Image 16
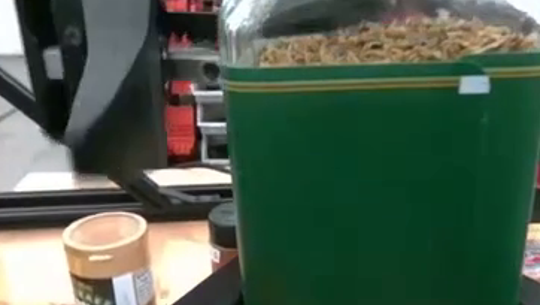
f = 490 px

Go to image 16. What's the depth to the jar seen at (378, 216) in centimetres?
Roughly 6.6 centimetres.
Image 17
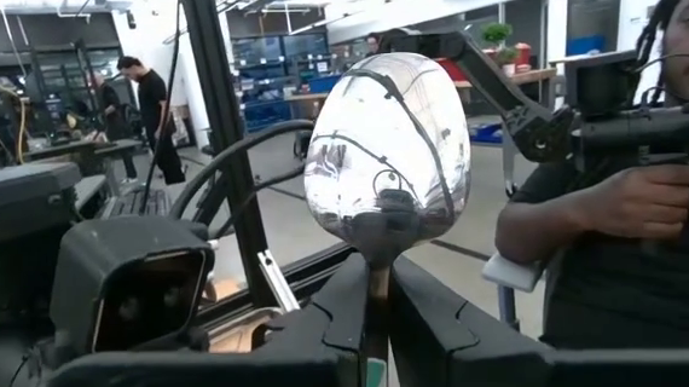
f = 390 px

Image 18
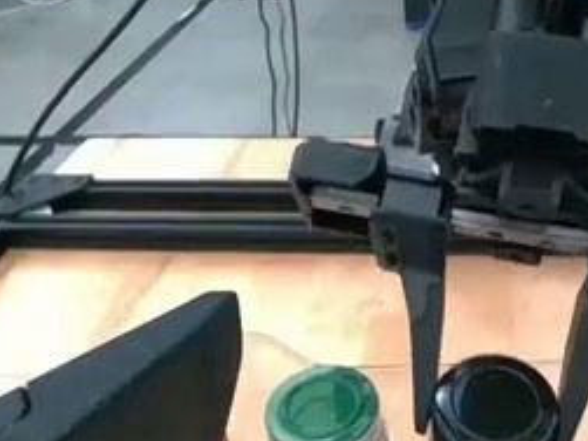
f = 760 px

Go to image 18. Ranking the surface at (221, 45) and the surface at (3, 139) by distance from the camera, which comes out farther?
I'd go with the surface at (221, 45).
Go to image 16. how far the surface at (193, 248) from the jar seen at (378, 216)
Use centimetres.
It comes to 50.7 centimetres.
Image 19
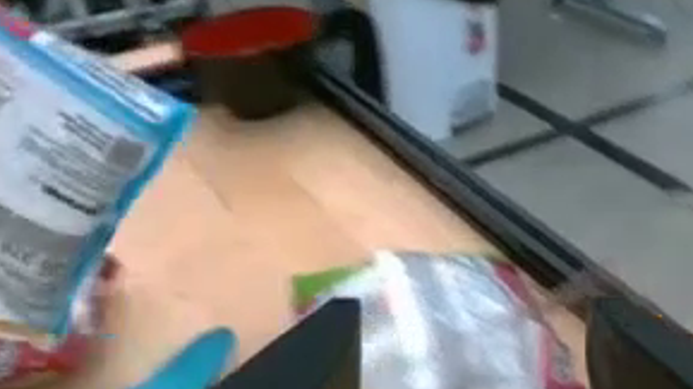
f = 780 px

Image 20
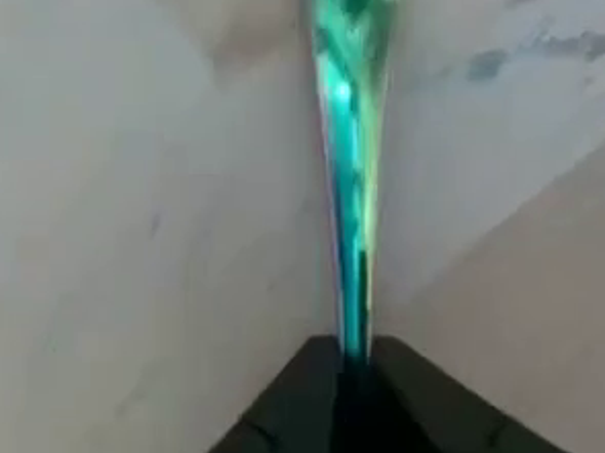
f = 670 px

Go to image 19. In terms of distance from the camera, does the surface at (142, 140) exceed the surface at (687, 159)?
no
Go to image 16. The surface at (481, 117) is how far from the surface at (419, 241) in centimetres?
Estimated: 1.9 centimetres.
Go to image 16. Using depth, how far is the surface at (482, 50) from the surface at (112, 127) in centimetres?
Approximately 8.9 centimetres.
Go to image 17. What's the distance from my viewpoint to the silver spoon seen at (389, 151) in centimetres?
Its depth is about 9.1 centimetres.
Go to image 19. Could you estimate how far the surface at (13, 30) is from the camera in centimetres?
It's about 27.8 centimetres away.
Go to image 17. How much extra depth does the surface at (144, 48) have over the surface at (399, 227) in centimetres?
Looks like 498.7 centimetres.
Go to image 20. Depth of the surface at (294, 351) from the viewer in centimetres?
It's about 10.3 centimetres away.
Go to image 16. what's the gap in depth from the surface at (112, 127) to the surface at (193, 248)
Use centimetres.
Just about 43.2 centimetres.
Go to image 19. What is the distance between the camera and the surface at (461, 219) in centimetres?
47.3 centimetres.
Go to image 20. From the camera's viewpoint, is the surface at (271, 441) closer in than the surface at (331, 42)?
yes
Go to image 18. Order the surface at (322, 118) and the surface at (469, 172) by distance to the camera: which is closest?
The closer one is the surface at (469, 172).
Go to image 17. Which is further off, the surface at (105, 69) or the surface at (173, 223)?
I'd go with the surface at (105, 69).
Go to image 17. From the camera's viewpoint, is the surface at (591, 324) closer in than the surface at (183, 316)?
no
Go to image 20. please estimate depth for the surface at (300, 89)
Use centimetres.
I'd estimate 10.6 centimetres.
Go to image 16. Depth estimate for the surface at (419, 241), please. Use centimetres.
Roughly 6.7 centimetres.
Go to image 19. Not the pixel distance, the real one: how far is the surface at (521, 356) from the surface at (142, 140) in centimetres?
I get 17.0 centimetres.
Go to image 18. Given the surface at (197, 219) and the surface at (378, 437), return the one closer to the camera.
Going with the surface at (378, 437).
